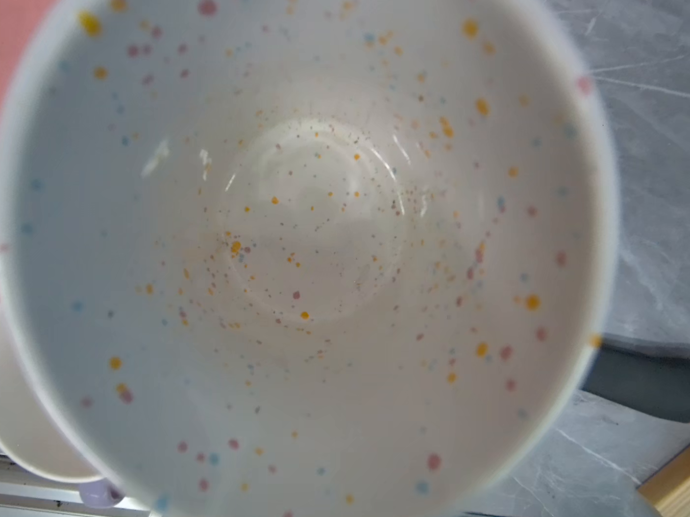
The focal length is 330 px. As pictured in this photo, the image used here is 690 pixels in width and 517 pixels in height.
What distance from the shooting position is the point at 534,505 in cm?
26.3

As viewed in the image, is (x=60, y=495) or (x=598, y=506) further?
(x=598, y=506)

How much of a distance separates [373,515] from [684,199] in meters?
0.30

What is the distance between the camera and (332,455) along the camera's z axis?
7.3cm

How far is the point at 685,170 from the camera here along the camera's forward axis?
243mm

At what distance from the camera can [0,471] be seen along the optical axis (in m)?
0.23

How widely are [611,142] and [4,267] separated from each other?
0.31 meters

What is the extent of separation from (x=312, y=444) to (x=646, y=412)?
27.6 centimetres

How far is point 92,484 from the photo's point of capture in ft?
0.51

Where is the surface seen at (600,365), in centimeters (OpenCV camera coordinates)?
(16.9, 6.7, 23.7)

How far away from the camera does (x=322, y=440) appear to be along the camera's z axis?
0.08 metres

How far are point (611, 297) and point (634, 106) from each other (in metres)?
0.12

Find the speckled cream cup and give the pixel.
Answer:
[302, 221]

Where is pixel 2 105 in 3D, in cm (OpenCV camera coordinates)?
(-22.5, -9.4, 19.6)

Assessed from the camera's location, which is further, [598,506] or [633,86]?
[598,506]

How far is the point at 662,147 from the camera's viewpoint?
24.0 centimetres

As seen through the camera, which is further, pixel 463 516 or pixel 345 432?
pixel 463 516

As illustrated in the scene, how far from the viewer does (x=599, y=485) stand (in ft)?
0.87
